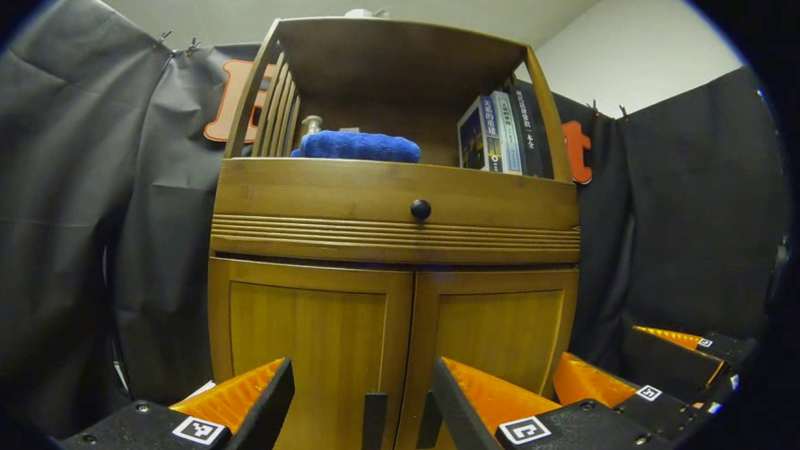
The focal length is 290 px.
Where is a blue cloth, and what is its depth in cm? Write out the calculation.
Position in the image: (357, 145)
Opposite edges: (301, 143), (420, 148)
Size in the image = sqrt((420 - 301)**2 + (148 - 143)**2) = 119 px
Real size ~ 17.6 cm
Depth = focal length * real size / size in the image = 290 * 17.6 / 119 = 42.9 cm
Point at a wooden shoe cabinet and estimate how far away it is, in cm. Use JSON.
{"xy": [392, 215], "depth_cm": 34.6}
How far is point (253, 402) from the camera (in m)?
0.09
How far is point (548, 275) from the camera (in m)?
0.34
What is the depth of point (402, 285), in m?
0.34
